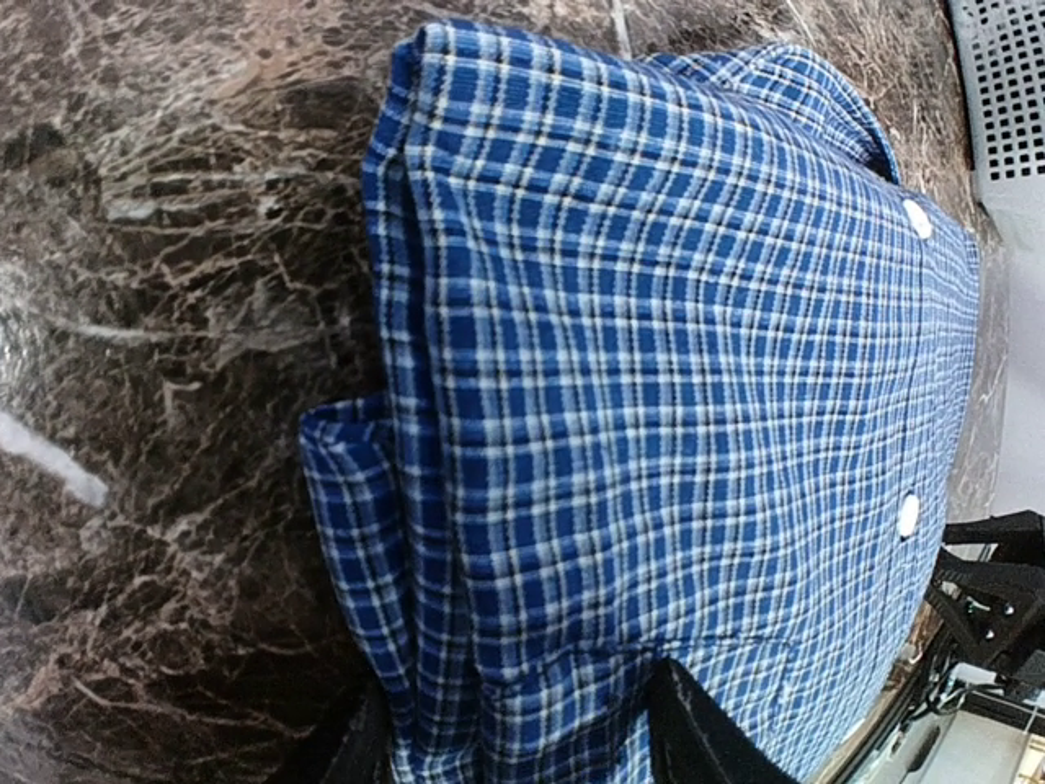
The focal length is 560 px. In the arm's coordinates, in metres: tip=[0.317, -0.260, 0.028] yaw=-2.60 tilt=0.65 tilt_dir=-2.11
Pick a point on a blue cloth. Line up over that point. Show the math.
Blue cloth: at (676, 330)
Spot straight below the gripper: (521, 690)
Gap right in the image ≈ 0.026 m
Gap up in the image ≈ 0.063 m
Image right, in the arm's axes = (cos(yaw), sin(yaw)) = (cos(-2.60), sin(-2.60)) = (-0.857, -0.516)
Image up, in the arm's axes = (-sin(yaw), cos(yaw)) = (0.516, -0.857)
Move = gap right * image right + gap up * image up = 0.026 * (-0.857, -0.516) + 0.063 * (0.516, -0.857) = (0.010, -0.067) m
Goal = tip + move = (0.317, -0.260) + (0.010, -0.067) = (0.327, -0.327) m
Length of the move = sqrt(0.010^2 + (-0.067)^2) = 0.068 m
Lined up already (within 0.02 m)? 0.068 >= 0.02, so no
